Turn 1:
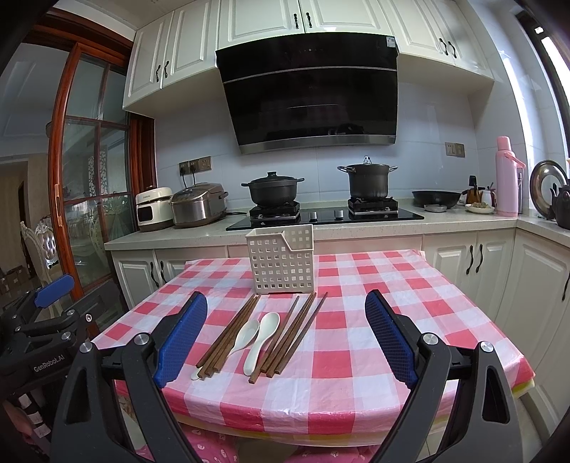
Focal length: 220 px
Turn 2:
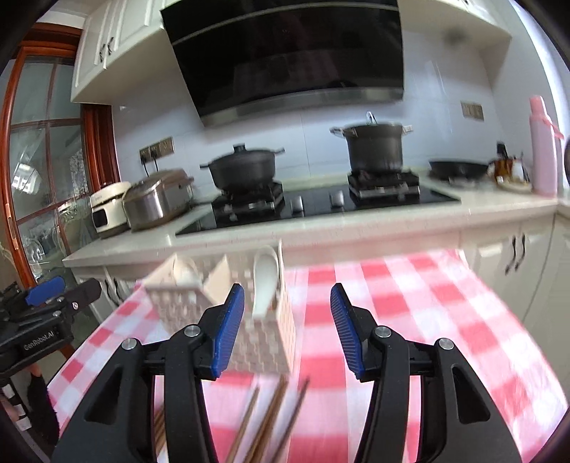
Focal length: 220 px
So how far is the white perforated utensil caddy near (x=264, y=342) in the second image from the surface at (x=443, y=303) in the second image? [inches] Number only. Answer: 11.3
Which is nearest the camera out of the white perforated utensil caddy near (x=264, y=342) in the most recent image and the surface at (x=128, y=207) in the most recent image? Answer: white perforated utensil caddy near (x=264, y=342) in the most recent image
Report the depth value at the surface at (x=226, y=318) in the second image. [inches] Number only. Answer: 3.3
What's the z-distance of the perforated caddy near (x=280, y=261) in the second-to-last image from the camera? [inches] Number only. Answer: 19.2
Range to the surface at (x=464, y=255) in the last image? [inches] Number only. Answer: 16.0
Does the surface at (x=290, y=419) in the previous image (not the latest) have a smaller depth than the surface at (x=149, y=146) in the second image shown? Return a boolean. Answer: True
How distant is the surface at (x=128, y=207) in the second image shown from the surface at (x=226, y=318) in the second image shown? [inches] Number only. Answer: 35.0
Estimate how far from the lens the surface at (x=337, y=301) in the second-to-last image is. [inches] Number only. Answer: 17.8
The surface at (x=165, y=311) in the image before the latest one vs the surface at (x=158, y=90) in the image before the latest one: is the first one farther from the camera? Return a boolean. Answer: False
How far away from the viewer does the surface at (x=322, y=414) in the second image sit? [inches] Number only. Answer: 6.8
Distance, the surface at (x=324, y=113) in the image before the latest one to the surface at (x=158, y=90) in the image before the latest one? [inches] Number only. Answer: 38.1
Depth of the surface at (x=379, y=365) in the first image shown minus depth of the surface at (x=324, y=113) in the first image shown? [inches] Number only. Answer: -29.9
